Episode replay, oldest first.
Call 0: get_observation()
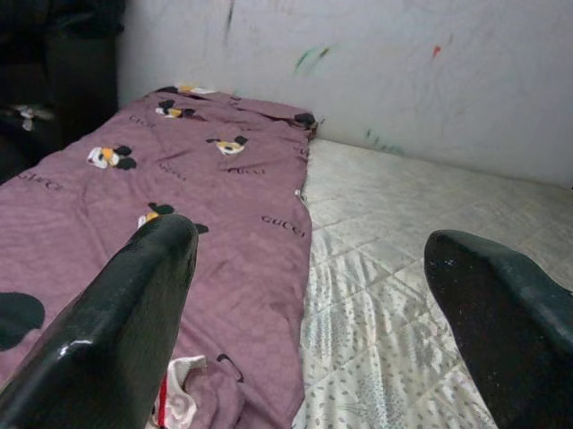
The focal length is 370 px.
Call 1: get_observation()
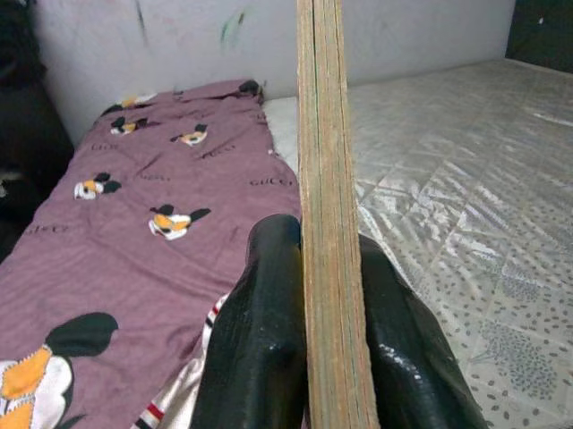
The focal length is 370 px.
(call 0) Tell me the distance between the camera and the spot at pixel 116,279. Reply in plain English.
Looks like 66mm.
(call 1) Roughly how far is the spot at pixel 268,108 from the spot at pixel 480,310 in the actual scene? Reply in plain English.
Around 1085mm, point to point.
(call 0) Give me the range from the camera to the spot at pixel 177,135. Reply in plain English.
I'd say 1074mm.
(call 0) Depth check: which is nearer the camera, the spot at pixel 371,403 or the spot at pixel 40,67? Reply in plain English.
The spot at pixel 371,403 is nearer the lens.
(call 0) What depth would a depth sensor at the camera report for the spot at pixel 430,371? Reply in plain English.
The depth is 540mm.
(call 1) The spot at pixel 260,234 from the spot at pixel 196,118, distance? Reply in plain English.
1252mm
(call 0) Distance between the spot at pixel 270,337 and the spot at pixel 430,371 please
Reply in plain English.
Looks like 250mm.
